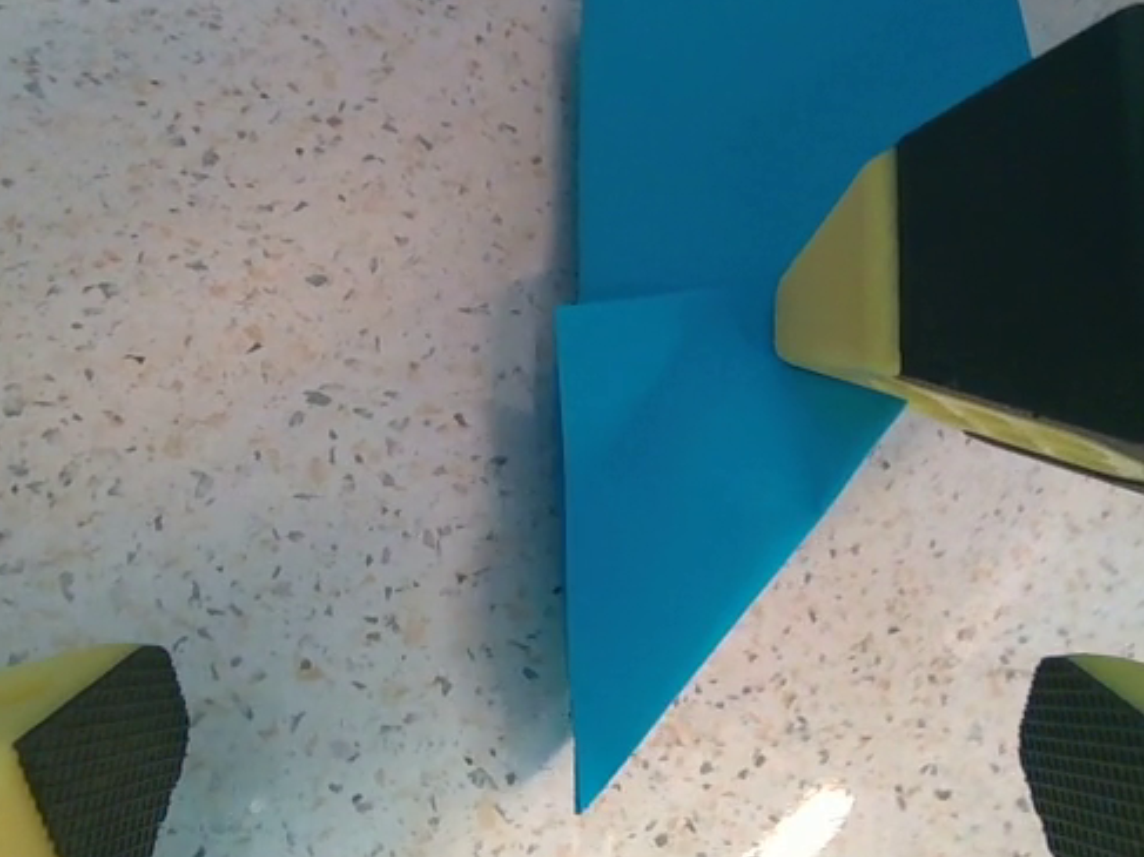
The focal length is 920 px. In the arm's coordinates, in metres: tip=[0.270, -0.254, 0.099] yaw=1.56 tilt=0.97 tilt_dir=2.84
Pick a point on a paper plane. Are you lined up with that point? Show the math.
Paper plane: pixel (743, 221)
Going straight down, the gripper lands at: (417, 736)
Offset right in the picture ≈ 0.052 m
Offset up in the picture ≈ 0.101 m
Picture right, in the arm's axes = (cos(yaw), sin(yaw)) = (cos(1.56), sin(1.56)) = (0.011, 1.000)
Picture up, in the arm's axes = (-sin(yaw), cos(yaw)) = (-1.000, 0.011)
Move = offset right × picture right + offset up × picture up = 0.052 × (0.011, 1.000) + 0.101 × (-1.000, 0.011) = (-0.100, 0.053) m
New position = tip + move = (0.270, -0.254) + (-0.100, 0.053) = (0.170, -0.201) m
Length of the move = √((-0.100)² + 0.053²) = 0.113 m
Lined up (within 0.02 m)? 0.113 ≥ 0.02, so no
